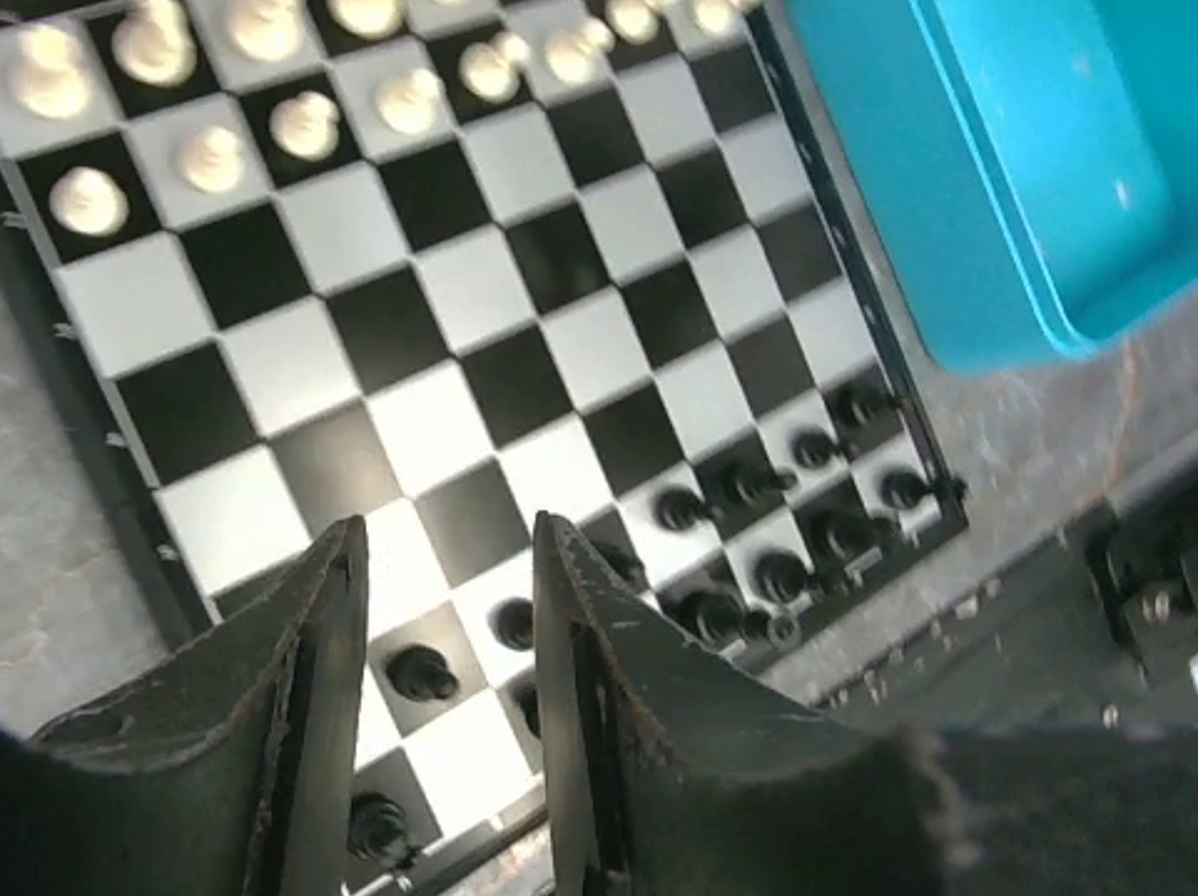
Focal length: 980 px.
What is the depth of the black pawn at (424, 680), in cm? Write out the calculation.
Actual span ≈ 1.7 cm
Endpoints: (405, 649), (436, 700)
Span in the image = sqrt((436 - 405)^2 + (700 - 649)^2) = 60 px
Distance from the camera = focal length * actual span / span in the image = 980 * 1.7 / 60 = 27.8 cm
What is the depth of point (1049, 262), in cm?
42.3
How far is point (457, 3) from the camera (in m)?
0.307
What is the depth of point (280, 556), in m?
0.273
